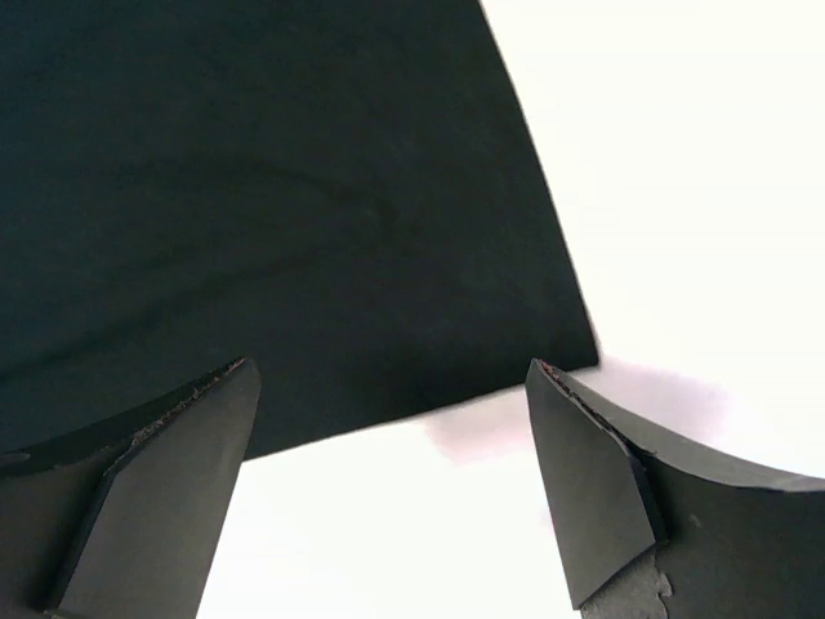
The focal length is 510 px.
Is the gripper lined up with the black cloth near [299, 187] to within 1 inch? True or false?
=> False.
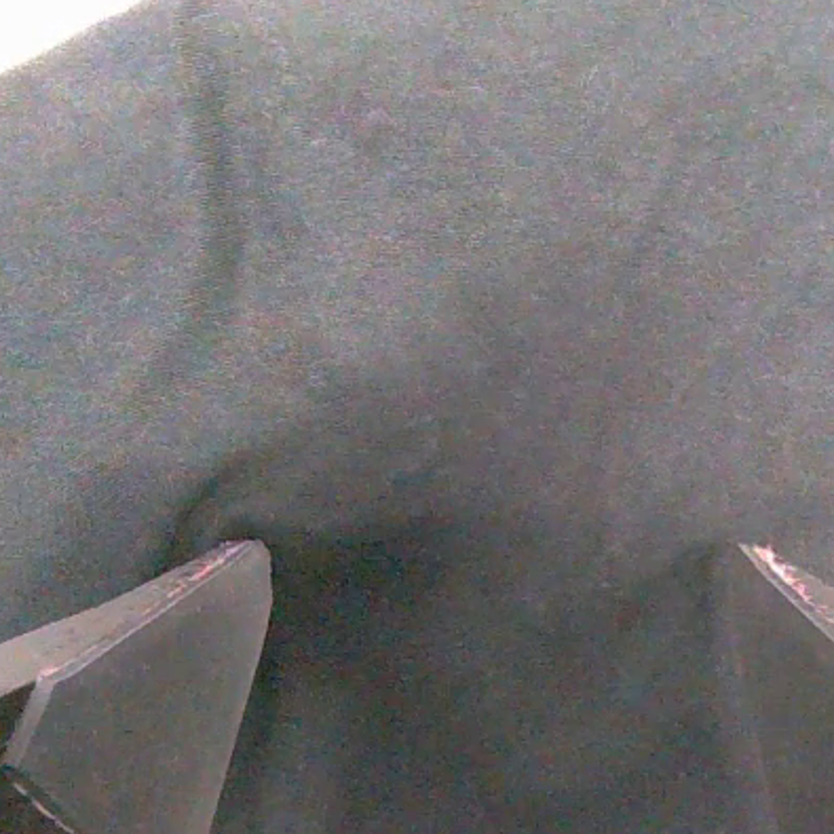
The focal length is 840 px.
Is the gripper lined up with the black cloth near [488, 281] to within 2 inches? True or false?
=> True.
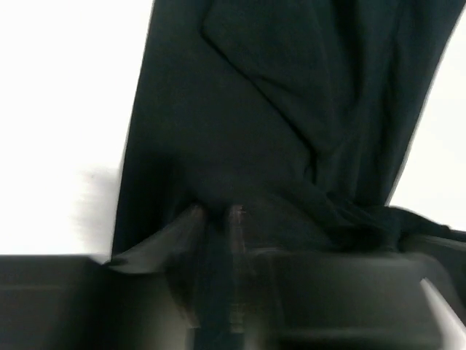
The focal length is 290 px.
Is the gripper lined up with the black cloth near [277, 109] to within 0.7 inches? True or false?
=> False.
